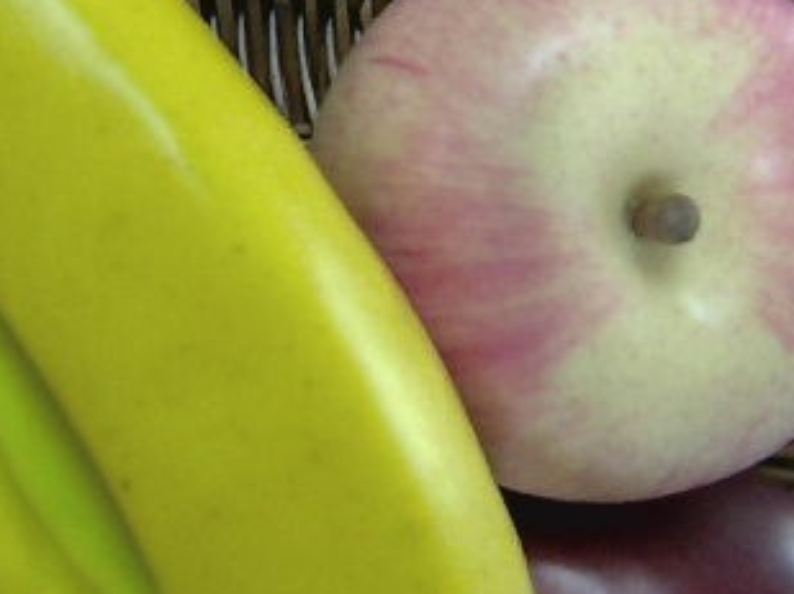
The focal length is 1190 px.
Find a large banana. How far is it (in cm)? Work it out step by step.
Location: (250, 381)
Edges: (29, 350), (325, 184)
Size in pixels = sqrt((325 - 29)**2 + (350 - 184)**2) = 339 px
True size ~ 3.9 cm
Depth = focal length * true size / size in pixels = 1190 * 3.9 / 339 = 13.7 cm
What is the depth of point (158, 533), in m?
0.134
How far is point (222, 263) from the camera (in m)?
0.126
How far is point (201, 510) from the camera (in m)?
0.130
